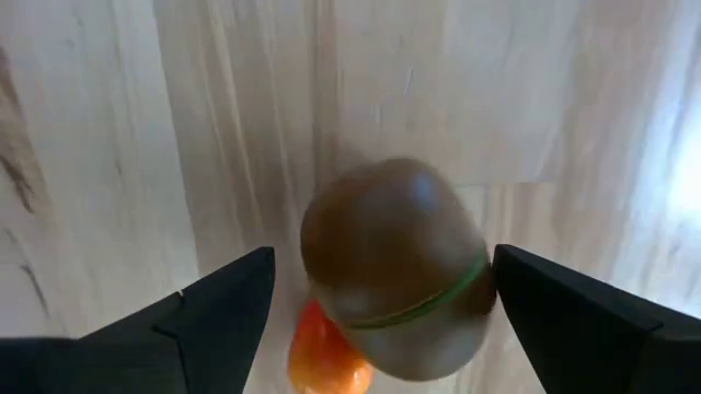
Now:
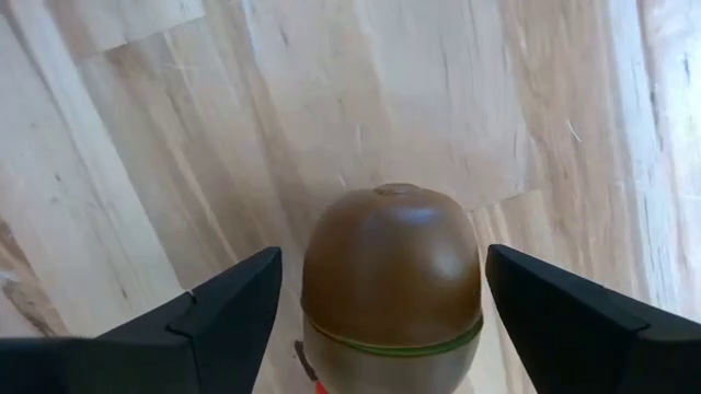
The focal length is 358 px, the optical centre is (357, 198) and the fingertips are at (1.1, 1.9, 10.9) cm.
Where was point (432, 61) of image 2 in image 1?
[501, 28]
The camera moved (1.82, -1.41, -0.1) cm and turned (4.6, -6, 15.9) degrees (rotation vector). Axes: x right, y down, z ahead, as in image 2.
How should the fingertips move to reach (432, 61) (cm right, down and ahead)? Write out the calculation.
In image 1: (501, 28)
Lens distortion: small
Without the rotation = (501, 28) rotated by (-4.6, 6, -15.9) degrees = (490, 18)
Parallax in x = 490 − 432 = 58 px
Pixels from centre = 490 − 357 = 133 px
Depth = (focal length × move right − pixels from centre × move ahead) / parallax = (358 × 1.82 − 133 × (-0.1)) / 58 = (651.56 − (-13.3)) / 58 = 664.86 / 58 = 11.5 cm
Right of the camera = (x − centre x) × depth / focal length = (432 − 357) × 11.5 / 358 = 2.4 cm
Down from the camera = (y − centre y) × depth / focal length = (61 − 198) × 11.5 / 358 = -4.4 cm
From the fingertips = (right, down, depth) − fingertips = (2.4, -4.4, 11.5) − (1.1, 1.9, 10.9) = (1.3, -6.3, 0.6) cm
Is that point where the fingertips would close? no
